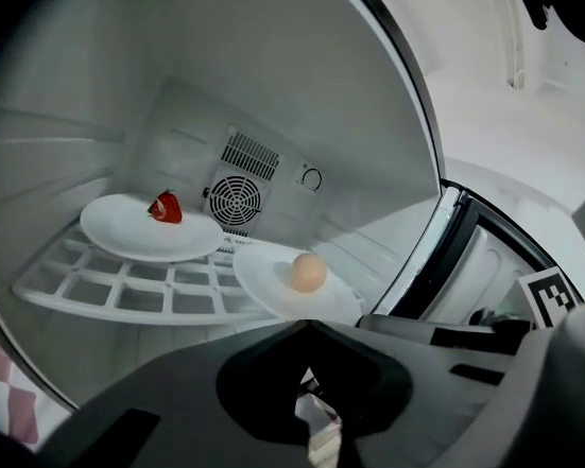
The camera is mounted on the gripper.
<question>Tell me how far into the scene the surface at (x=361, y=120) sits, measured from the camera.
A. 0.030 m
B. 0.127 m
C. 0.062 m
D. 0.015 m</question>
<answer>B.</answer>
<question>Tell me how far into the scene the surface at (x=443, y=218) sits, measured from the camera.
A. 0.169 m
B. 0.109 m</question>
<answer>A.</answer>
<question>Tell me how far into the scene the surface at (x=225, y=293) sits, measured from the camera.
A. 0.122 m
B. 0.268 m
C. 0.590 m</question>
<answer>A.</answer>
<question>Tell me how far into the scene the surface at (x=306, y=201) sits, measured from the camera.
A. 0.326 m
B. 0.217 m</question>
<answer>A.</answer>
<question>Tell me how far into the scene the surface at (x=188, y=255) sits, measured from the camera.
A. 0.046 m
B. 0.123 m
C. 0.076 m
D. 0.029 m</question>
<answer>B.</answer>
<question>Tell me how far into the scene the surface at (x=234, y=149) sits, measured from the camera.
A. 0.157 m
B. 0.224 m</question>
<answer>B.</answer>
